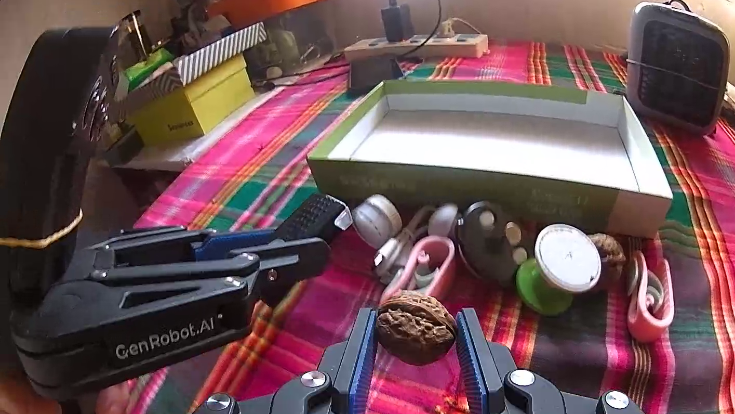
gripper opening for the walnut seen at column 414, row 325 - 0.028 metres
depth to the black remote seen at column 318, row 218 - 0.157 metres
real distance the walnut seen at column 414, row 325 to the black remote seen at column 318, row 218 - 0.080 metres
